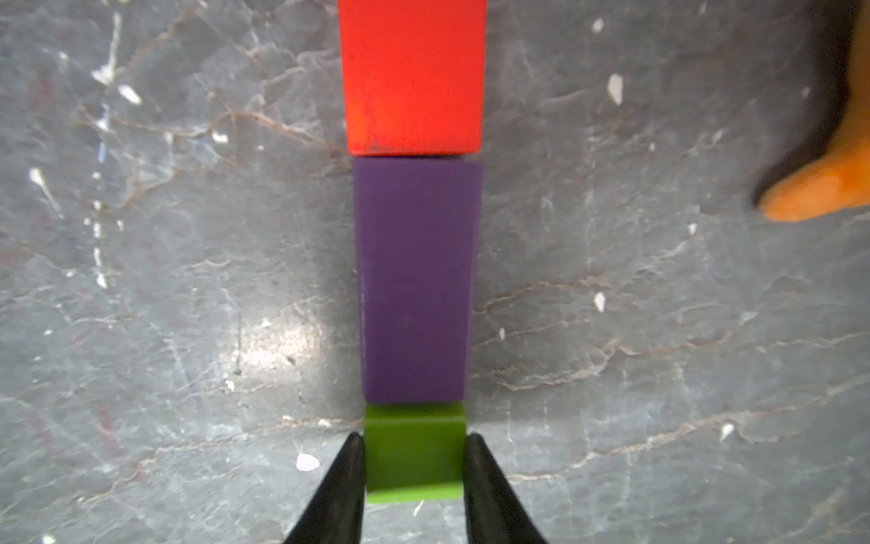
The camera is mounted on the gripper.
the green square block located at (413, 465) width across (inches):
1.1
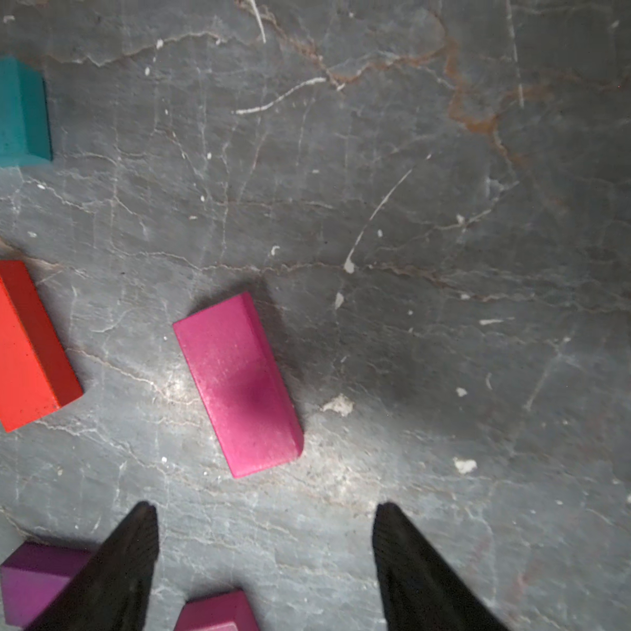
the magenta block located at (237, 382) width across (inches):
1.2
